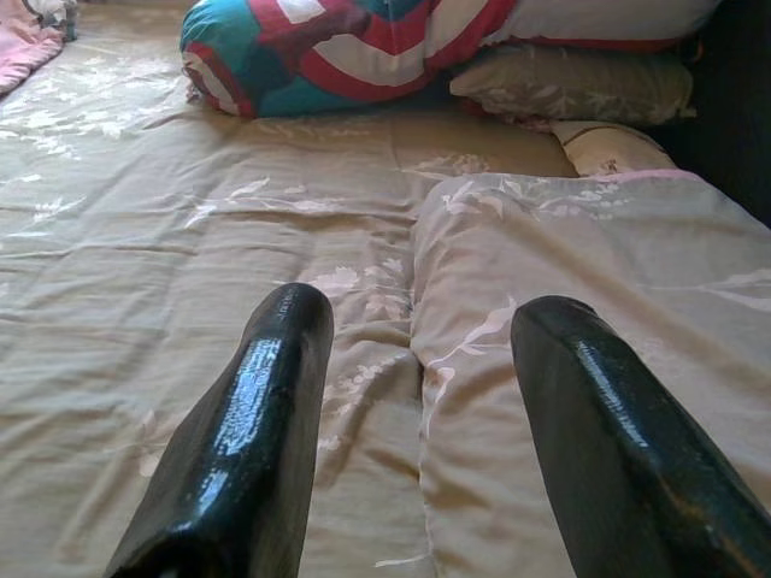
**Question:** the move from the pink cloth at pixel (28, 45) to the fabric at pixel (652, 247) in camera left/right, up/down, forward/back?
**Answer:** Right: 0.982 m, then down: 0.442 m, then back: 0.475 m.

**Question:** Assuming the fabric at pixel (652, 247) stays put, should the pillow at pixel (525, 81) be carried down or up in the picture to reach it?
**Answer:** Down.

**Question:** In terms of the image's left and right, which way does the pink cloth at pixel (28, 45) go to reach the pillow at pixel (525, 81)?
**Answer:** Right.

